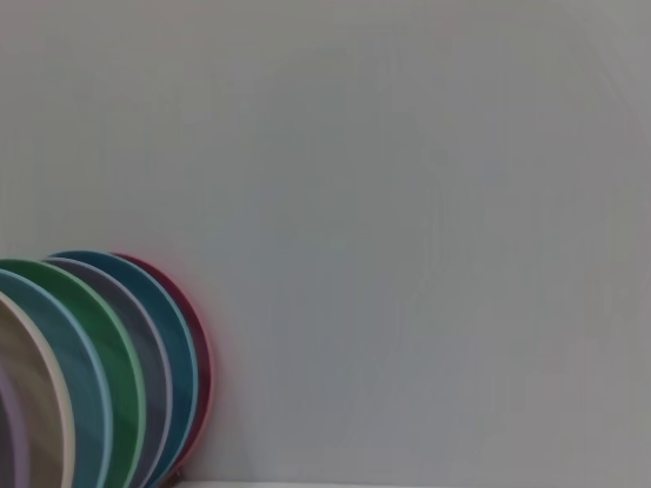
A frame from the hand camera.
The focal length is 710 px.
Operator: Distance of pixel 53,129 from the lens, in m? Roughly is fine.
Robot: 0.61m.
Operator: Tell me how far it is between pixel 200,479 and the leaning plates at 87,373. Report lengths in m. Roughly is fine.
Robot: 0.20m.
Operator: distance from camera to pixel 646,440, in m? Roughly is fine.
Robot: 0.46m.
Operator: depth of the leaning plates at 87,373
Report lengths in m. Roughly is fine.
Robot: 0.43m.
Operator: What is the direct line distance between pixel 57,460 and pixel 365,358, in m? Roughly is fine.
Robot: 0.22m.
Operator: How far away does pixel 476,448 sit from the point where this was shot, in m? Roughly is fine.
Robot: 0.50m.
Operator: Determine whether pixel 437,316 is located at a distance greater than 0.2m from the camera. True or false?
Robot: True.
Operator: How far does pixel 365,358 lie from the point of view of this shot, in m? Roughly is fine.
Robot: 0.53m.
